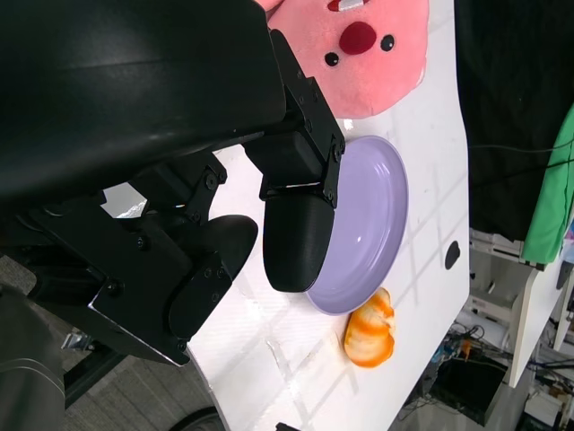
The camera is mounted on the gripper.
I'm trying to figure out how much farther back the plate at pixel column 372, row 225 is than the doll at pixel column 359, row 49. Any idea, in cm? about 21.6 cm
Work out whether the spot at column 317, row 141 or the spot at column 482, row 201 is the more distant one. the spot at column 482, row 201
Give the depth of the spot at column 240, row 121 relative to the camera. In cm, please. about 7.6 cm
How much further from the lens than the spot at column 90, row 321 is the spot at column 207, row 300, in cm? about 2.5 cm
For this image, determine the depth of the spot at column 101, row 398. In cm, please. about 98.4 cm
